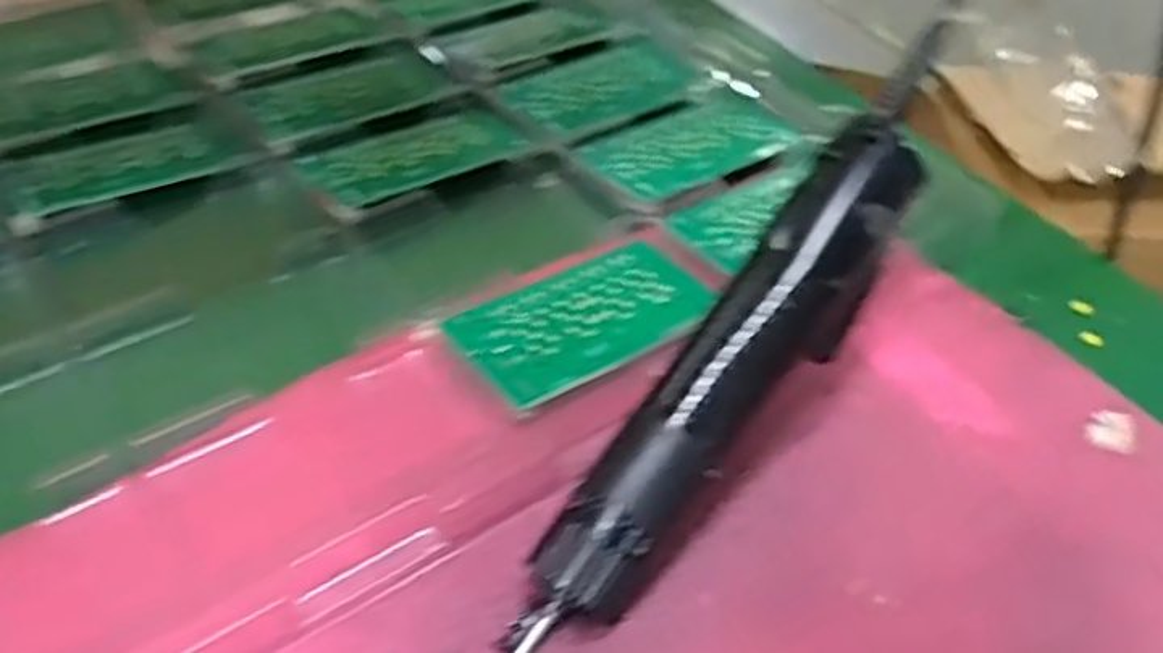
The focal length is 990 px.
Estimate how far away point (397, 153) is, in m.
0.476
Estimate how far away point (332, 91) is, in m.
0.515
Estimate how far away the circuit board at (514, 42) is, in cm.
57.4
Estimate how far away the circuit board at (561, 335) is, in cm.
39.9
